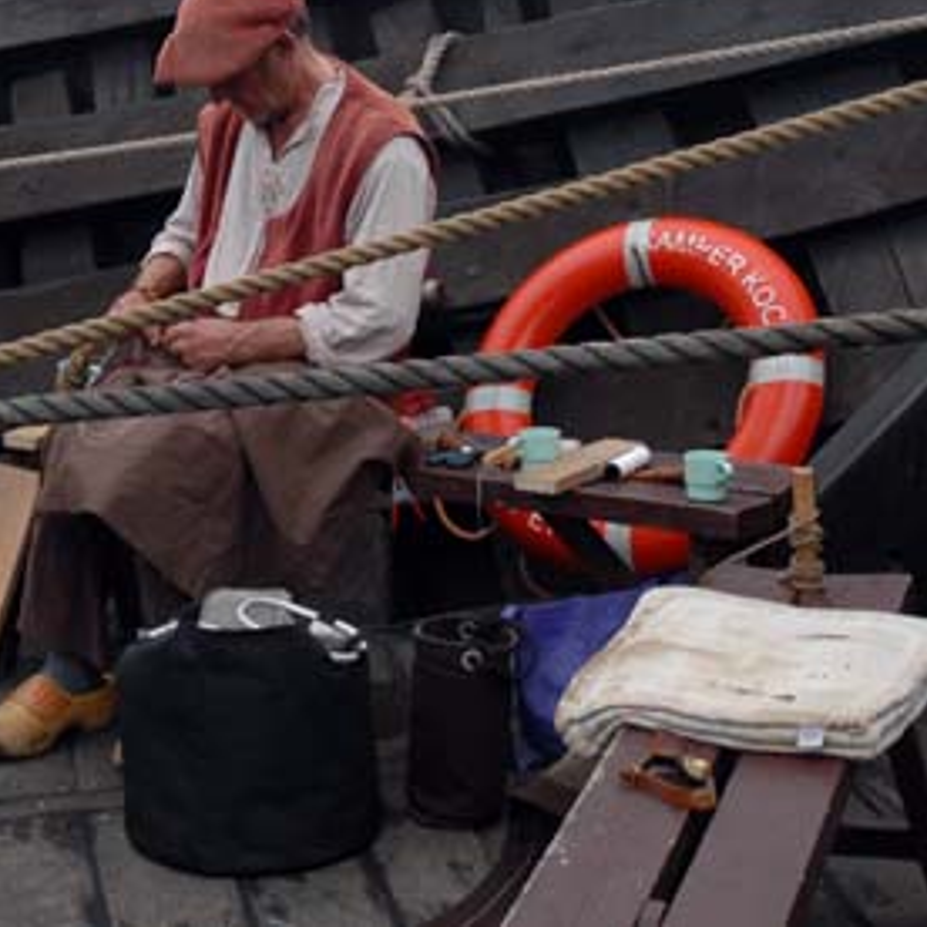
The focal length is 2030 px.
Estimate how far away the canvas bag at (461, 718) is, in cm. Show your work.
Edge pixels: (464, 610), (458, 829)
Actual size ≈ 30.5 cm
Apparent size = √((464 − 458)² + (829 − 610)²) = 219 px
Depth = focal length × actual size ÷ apparent size = 2030 × 30.5 ÷ 219 = 282.7 cm
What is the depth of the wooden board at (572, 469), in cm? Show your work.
Edge pixels: (513, 489), (643, 444)
Actual size ≈ 19.4 cm
Apparent size = √((643 − 513)² + (489 − 444)²) = 138 px
Depth = focal length × actual size ÷ apparent size = 2030 × 19.4 ÷ 138 = 285.4 cm
